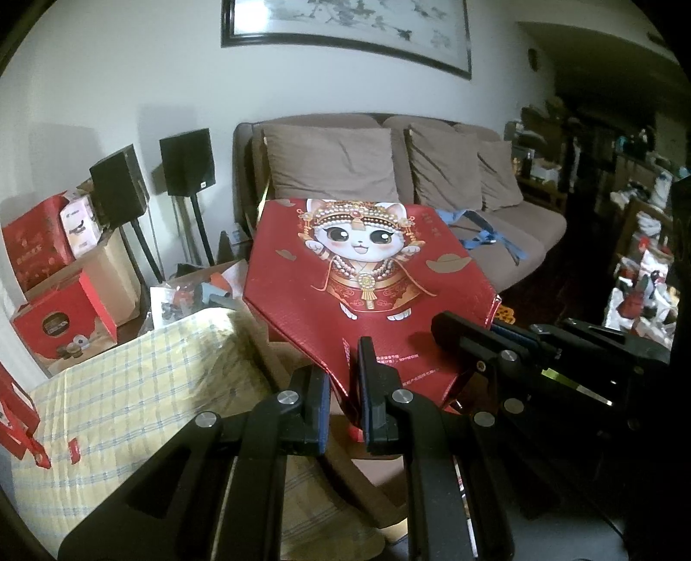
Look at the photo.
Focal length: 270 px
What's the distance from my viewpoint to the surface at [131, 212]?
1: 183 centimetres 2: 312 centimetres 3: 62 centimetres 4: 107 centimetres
3
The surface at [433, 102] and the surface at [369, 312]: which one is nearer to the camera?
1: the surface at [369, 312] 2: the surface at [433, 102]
1
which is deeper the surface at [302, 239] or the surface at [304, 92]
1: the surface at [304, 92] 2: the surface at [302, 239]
1
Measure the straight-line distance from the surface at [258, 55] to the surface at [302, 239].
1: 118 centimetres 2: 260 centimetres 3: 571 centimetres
1
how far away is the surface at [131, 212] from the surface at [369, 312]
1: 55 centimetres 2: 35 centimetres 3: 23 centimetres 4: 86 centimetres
4
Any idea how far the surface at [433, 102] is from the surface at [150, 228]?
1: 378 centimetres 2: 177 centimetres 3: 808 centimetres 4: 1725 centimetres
2
